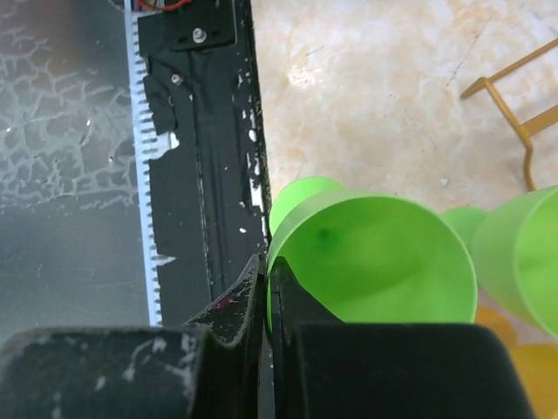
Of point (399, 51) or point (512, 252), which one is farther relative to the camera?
point (399, 51)

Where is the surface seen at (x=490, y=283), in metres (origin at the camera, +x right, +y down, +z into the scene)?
(0.117, 0.039, 0.187)

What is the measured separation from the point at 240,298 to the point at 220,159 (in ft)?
0.87

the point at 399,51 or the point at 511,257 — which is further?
the point at 399,51

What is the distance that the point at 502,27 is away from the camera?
1.045ft

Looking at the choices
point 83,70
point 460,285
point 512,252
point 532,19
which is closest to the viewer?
point 460,285

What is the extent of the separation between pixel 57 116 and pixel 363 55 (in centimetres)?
32.7

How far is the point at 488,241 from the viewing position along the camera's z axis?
0.615 feet

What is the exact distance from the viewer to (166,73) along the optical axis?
1.156 feet

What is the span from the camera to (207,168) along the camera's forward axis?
1.126 feet

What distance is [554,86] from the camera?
31.0 cm

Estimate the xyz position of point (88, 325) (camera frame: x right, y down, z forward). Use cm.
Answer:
(-19.5, 11.5, 34.7)

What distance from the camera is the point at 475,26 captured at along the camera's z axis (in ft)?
1.05

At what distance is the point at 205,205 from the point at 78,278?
0.15 m

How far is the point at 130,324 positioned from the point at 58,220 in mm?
133

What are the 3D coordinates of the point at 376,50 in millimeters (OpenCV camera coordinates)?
(95, -159, 332)

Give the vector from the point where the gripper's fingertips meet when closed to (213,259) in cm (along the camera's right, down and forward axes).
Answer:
(-6.1, 2.6, 18.9)

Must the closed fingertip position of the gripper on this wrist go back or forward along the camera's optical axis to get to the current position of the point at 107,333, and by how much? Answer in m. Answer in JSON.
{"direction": "back", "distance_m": 0.116}

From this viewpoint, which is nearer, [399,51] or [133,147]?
[399,51]

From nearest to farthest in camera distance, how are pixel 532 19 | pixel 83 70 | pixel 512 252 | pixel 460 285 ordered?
pixel 460 285 → pixel 512 252 → pixel 532 19 → pixel 83 70

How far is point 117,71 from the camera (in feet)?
1.18

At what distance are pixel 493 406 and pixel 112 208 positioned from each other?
37.4 cm

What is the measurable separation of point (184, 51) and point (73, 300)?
0.926ft

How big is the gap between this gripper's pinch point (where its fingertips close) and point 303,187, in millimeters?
141

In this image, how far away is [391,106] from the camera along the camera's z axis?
32.7 cm

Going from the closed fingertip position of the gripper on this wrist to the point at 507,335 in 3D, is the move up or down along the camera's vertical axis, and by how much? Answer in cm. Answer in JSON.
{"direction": "down", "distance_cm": 8.9}

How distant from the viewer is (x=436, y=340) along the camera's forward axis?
3.3cm
